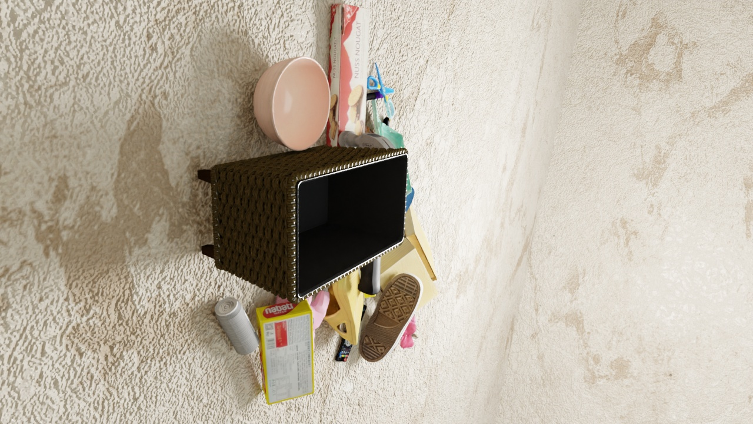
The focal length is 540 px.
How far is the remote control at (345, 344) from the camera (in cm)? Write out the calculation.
Edge pixels: (363, 304), (341, 361)
Physical size parallel to the image plane ≈ 14.3 cm
Apparent size = √((363 − 341)² + (361 − 304)²) = 61 px
Depth = focal length × physical size / apparent size = 540 × 14.3 / 61 = 126.6 cm
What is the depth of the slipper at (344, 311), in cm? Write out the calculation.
Edge pixels: (359, 270), (348, 341)
Physical size parallel to the image plane ≈ 15.2 cm
Apparent size = √((359 − 348)² + (341 − 270)²) = 72 px
Depth = focal length × physical size / apparent size = 540 × 15.2 / 72 = 114.0 cm
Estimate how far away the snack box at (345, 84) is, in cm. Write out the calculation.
Edge pixels: (342, 4), (337, 145)
Physical size parallel to the image plane ≈ 27.3 cm
Apparent size = √((342 − 337)² + (145 − 4)²) = 141 px
Depth = focal length × physical size / apparent size = 540 × 27.3 / 141 = 104.6 cm
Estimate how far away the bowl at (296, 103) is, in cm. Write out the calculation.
Edge pixels: (295, 57), (295, 150)
Physical size parallel to the image plane ≈ 15.2 cm
Apparent size = 150 − 57 = 93 px
Depth = focal length × physical size / apparent size = 540 × 15.2 / 93 = 88.3 cm
